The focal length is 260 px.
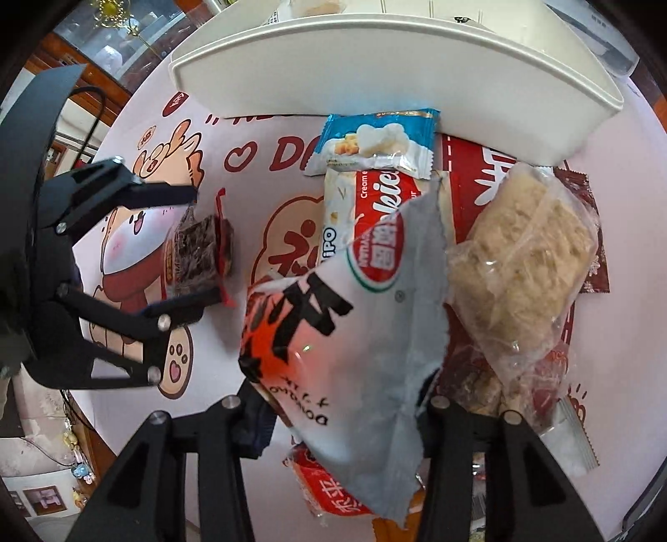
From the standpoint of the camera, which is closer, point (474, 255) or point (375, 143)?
point (474, 255)

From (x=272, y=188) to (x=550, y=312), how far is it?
17.2 cm

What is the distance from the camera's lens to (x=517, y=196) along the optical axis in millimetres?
92

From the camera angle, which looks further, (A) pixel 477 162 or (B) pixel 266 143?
(B) pixel 266 143

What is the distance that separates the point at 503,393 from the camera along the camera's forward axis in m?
0.083

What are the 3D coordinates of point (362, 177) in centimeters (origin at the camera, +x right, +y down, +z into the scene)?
(1.5, -5.9, 12.8)

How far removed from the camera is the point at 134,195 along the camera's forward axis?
115mm

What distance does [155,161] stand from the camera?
8.16 inches

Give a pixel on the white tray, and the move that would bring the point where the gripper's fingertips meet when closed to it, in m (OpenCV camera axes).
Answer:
(375, 75), offset (0.022, -0.153, -0.026)

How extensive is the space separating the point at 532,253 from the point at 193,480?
270 mm

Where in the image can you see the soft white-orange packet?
(334,325)

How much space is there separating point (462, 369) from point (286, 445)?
109mm

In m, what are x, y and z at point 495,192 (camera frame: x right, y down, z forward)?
(0.097, -0.057, 0.125)

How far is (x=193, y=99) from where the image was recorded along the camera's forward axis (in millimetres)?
217

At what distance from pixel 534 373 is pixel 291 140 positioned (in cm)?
20.7

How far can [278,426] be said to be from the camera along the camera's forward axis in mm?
133

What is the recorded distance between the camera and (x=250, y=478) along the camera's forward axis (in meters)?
0.131

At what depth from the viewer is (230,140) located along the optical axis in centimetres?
17.9

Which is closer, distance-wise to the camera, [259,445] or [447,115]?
[259,445]
